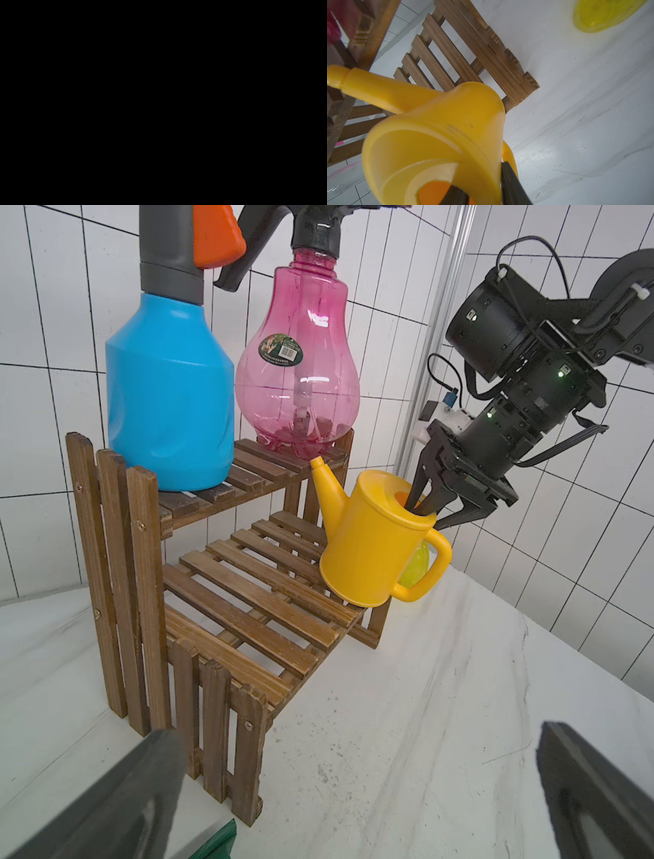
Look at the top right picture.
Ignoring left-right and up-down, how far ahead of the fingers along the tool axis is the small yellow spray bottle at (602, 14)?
approximately 22.0 cm
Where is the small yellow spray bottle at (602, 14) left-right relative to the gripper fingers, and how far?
right 23.5 cm
